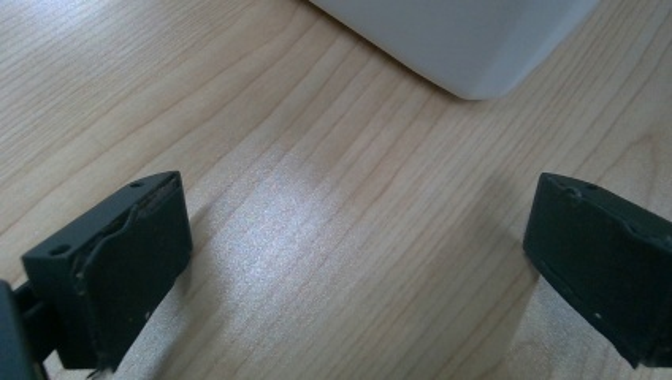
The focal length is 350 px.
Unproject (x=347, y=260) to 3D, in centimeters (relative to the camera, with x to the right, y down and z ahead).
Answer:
(0.3, 2.0, 9.7)

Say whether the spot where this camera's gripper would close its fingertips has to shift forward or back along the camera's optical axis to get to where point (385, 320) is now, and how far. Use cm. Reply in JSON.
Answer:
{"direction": "back", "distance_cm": 2.0}

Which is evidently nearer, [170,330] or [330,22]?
[170,330]

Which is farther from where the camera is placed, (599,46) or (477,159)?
(599,46)

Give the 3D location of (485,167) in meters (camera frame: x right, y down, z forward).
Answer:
(0.048, -0.008, 0.110)

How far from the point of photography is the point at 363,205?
104mm

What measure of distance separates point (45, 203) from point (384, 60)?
119mm

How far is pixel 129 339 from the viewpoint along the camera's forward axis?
2.55 inches

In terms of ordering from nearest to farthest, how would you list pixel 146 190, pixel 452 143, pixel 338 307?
pixel 146 190 < pixel 338 307 < pixel 452 143

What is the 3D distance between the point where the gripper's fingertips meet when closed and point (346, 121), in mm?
26

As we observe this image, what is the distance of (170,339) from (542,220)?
3.85 inches

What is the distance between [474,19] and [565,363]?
93 mm

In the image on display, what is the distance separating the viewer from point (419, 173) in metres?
0.109

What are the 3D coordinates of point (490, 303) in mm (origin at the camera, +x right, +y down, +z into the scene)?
(42, 31, 94)

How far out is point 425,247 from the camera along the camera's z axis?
0.100 meters

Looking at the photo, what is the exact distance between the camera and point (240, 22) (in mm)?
131

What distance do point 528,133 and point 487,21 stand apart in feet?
0.150

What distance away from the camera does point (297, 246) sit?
0.099 metres

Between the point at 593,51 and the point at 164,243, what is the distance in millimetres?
161

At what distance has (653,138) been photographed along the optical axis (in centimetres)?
11.6

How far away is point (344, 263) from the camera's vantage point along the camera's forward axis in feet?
0.319

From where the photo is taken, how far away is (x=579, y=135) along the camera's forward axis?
0.381 ft

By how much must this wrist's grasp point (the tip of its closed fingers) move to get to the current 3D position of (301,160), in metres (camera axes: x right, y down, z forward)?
(-0.021, -0.011, -0.002)

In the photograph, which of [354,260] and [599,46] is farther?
[599,46]

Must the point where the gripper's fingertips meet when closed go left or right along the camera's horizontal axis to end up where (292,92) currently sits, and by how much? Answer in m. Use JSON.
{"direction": "left", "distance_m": 0.025}

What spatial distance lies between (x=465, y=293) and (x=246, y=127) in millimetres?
84

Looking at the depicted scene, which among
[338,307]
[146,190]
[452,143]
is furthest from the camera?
[452,143]
